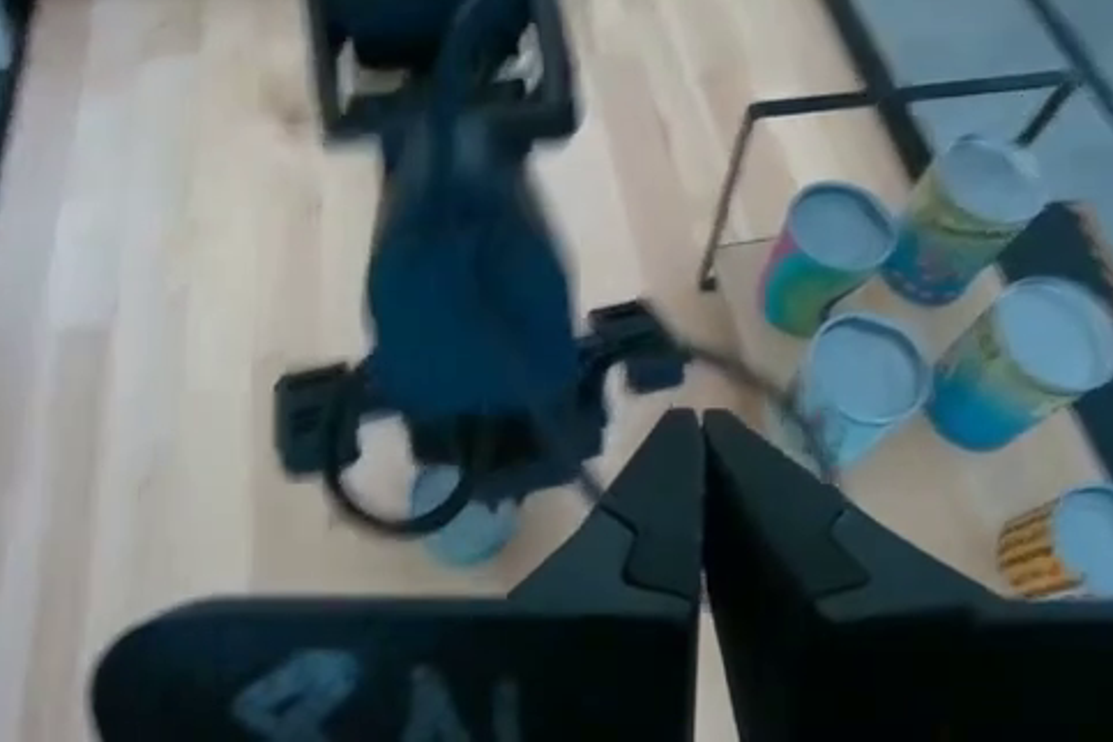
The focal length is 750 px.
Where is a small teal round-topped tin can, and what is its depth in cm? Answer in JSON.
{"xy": [830, 250], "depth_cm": 43.3}
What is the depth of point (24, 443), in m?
0.477
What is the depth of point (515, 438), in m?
0.279
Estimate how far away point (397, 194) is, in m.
0.212
